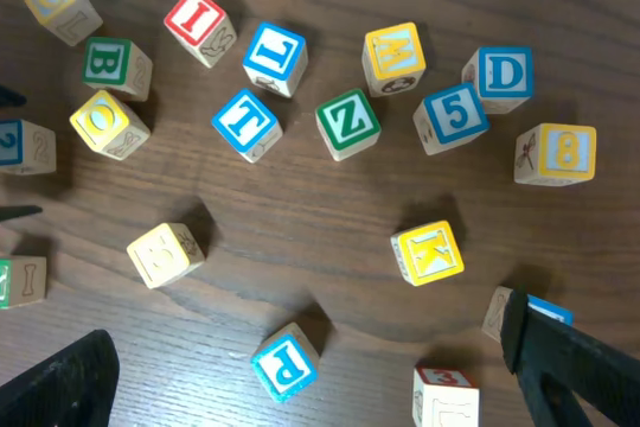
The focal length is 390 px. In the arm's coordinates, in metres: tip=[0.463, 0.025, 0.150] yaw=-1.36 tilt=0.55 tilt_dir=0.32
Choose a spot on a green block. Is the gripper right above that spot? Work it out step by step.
Green block: pixel (108, 51)
Going straight down, the gripper lands at: (317, 294)
Offset right in the picture ≈ -0.132 m
Offset up in the picture ≈ 0.150 m
Picture right, in the arm's axes = (cos(yaw), sin(yaw)) = (cos(-1.36), sin(-1.36)) = (0.209, -0.978)
Picture up, in the arm's axes = (-sin(yaw), cos(yaw)) = (0.978, 0.209)
Move = offset right · picture right + offset up · picture up = -0.132 · (0.209, -0.978) + 0.150 · (0.978, 0.209) = (0.119, 0.160) m
Goal = tip + move = (0.463, 0.025) + (0.119, 0.160) = (0.582, 0.185) m
Distance to move = √(0.119² + 0.160²) = 0.199 m
Lined up (within 0.02 m)? 0.199 ≥ 0.02, so no
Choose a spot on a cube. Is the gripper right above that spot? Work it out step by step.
Cube: pixel (450, 120)
Going straight down, the gripper lands at: (317, 294)
Offset right in the picture ≈ 0.077 m
Offset up in the picture ≈ 0.102 m
Picture right, in the arm's axes = (cos(yaw), sin(yaw)) = (cos(-1.36), sin(-1.36)) = (0.209, -0.978)
Picture up, in the arm's axes = (-sin(yaw), cos(yaw)) = (0.978, 0.209)
Move = offset right · picture right + offset up · picture up = 0.077 · (0.209, -0.978) + 0.102 · (0.978, 0.209) = (0.116, -0.054) m
Goal = tip + move = (0.463, 0.025) + (0.116, -0.054) = (0.579, -0.029) m
Distance to move = √(0.116² + (-0.054)²) = 0.128 m
Lined up (within 0.02 m)? 0.128 ≥ 0.02, so no
